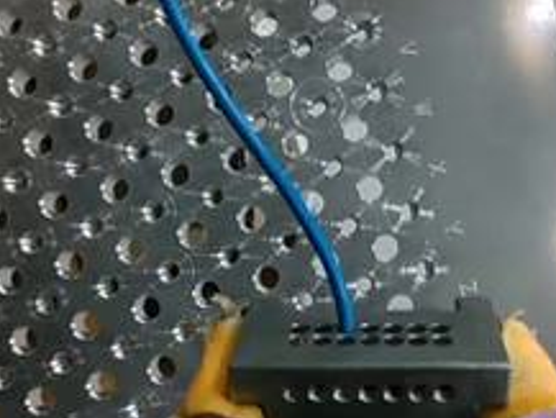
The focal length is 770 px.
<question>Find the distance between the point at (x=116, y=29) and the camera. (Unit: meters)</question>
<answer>0.261m.</answer>
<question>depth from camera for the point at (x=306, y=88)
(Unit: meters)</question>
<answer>0.251m.</answer>
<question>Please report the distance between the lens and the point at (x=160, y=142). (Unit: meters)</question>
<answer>0.256m.</answer>
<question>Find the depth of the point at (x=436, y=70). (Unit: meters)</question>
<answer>0.248m.</answer>
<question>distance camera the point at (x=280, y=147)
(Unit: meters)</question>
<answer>0.252m.</answer>
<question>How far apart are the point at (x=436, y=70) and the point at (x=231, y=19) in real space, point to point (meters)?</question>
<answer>0.068m.</answer>
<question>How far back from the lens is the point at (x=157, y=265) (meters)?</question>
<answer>0.254m.</answer>
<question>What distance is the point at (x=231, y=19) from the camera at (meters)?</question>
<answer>0.255m.</answer>
